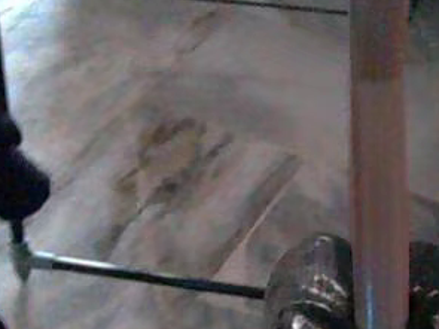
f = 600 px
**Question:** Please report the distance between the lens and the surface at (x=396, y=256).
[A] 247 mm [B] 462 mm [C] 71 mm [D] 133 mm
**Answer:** [C]

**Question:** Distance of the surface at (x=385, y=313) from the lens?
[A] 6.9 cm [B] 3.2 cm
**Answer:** [A]

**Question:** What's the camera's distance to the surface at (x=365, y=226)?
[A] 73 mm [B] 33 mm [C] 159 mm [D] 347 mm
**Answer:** [A]

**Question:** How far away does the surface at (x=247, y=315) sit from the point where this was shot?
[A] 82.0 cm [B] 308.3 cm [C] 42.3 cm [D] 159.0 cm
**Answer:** [A]

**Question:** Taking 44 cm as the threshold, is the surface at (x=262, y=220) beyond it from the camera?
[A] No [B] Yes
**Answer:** [B]

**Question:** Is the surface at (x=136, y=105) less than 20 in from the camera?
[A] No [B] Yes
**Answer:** [A]

